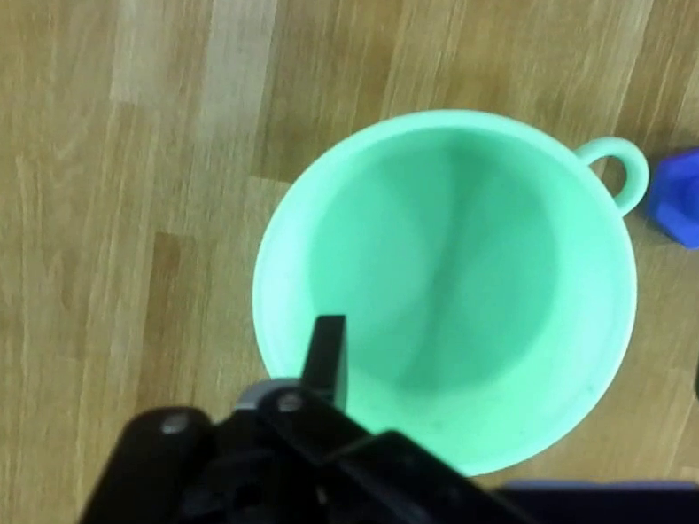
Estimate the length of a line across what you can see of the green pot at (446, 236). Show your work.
Real size ~ 15.4 cm
Edges: (259, 252), (632, 323)
Apparent size = sqrt((632 - 259)**2 + (323 - 252)**2) = 380 px
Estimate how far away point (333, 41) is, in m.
0.289
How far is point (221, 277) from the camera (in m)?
0.312
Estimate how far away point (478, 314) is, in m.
0.326
